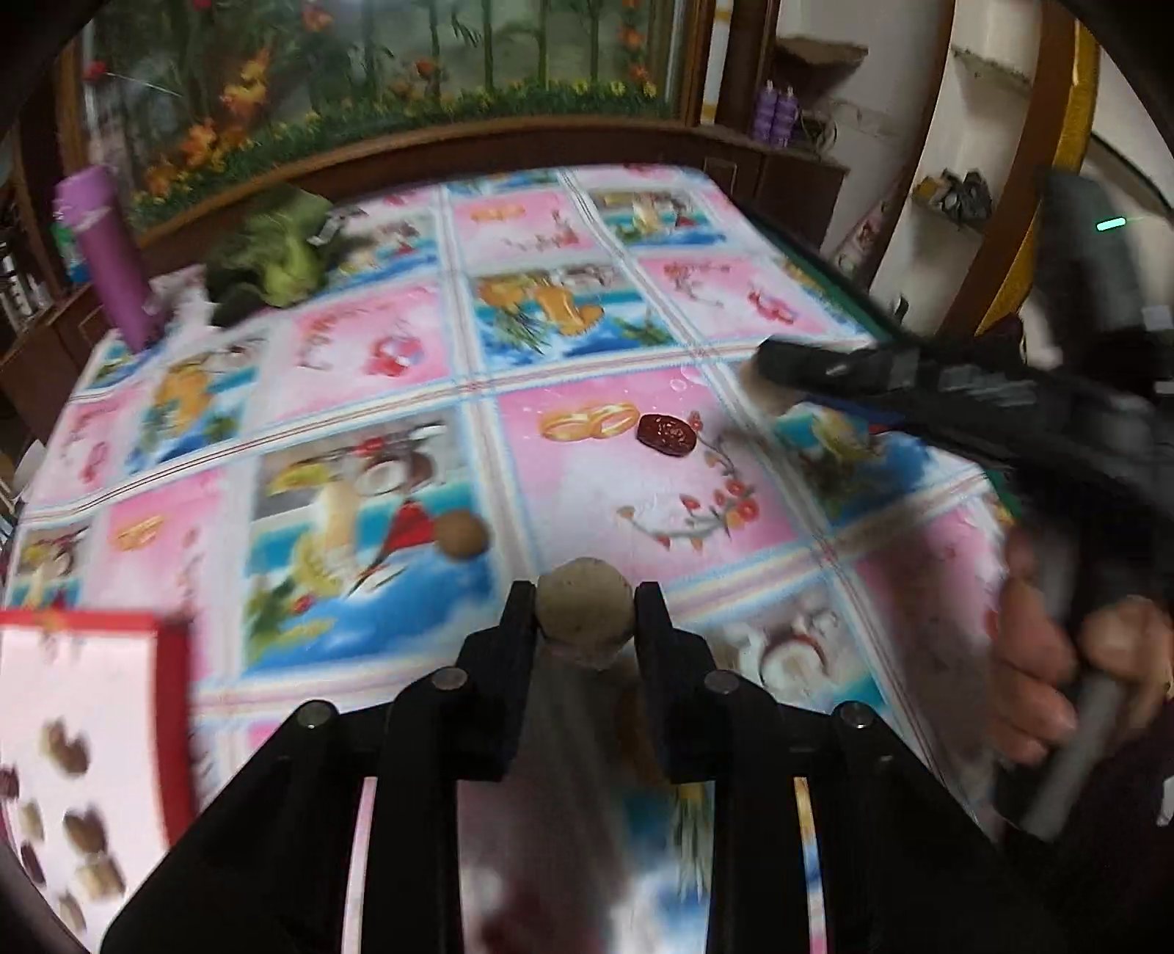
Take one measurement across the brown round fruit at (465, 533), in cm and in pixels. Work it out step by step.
Real span ≈ 2.2 cm
Endpoints: (435, 540), (488, 529)
Span in the image = √((488 − 435)² + (540 − 529)²) = 54 px
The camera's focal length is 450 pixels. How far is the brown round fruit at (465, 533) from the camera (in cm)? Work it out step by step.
Depth = focal length × real span / span in the image = 450 × 2.2 / 54 = 18.3 cm
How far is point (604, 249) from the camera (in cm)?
35.5
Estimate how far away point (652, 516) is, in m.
0.201
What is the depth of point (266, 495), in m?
0.193
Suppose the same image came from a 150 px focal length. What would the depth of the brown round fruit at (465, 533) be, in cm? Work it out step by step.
Depth = focal length × real span / span in the image = 150 × 2.2 / 54 = 6.1 cm
